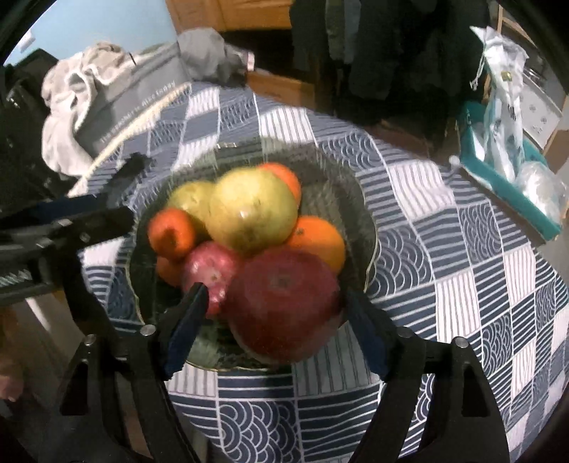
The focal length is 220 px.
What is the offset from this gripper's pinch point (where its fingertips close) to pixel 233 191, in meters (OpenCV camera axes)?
(-0.027, -0.061, 0.007)

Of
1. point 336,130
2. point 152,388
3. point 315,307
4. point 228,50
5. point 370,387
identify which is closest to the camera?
point 152,388

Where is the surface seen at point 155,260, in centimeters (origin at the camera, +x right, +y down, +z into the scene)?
(-13.9, 3.5, 22.8)

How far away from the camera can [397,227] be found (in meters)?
0.204

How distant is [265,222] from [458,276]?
210 mm

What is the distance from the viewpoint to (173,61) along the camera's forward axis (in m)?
0.369

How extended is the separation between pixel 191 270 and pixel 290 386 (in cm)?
13.0

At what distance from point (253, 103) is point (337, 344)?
14.06 inches

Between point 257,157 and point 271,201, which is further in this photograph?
point 257,157

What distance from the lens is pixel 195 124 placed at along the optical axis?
350 mm

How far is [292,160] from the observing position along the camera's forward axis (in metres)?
0.265

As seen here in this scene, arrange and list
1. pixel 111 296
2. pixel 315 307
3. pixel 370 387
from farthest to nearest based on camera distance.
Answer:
pixel 111 296, pixel 370 387, pixel 315 307

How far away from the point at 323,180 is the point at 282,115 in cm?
12.8

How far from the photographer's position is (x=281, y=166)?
221 mm

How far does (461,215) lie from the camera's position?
0.623 feet

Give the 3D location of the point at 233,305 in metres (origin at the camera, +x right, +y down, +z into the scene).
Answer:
(-0.022, 0.040, 0.111)

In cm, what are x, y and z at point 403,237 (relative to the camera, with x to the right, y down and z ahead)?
(12.9, 0.7, 19.5)

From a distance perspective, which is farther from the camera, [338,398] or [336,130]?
[336,130]

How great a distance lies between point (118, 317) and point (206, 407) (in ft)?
0.465

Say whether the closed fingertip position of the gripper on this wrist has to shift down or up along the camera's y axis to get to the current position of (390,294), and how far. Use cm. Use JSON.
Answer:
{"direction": "down", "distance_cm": 2.0}

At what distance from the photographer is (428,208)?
200 mm

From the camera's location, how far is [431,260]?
0.562ft

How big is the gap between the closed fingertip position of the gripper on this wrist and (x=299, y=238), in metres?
0.051

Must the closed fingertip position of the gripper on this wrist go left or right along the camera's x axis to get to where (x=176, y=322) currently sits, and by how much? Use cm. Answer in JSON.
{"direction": "left", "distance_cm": 4.1}

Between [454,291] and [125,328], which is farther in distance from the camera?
[125,328]

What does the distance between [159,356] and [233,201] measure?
97mm

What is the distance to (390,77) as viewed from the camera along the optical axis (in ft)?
1.134
